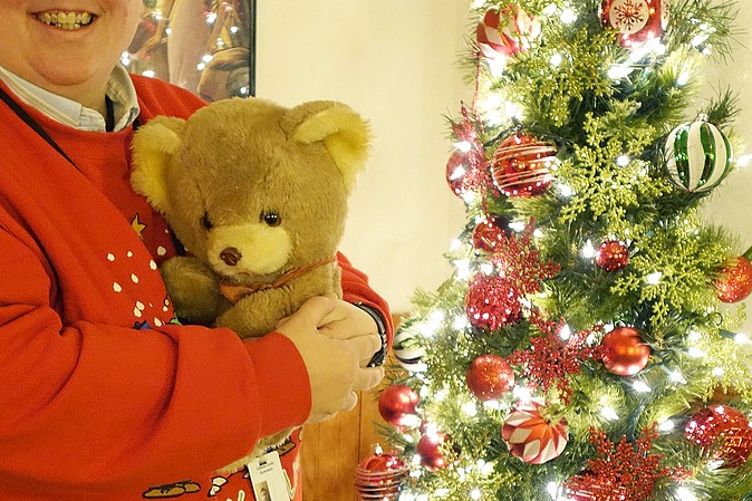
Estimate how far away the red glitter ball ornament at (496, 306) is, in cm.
149.5
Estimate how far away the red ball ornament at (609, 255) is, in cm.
138.9
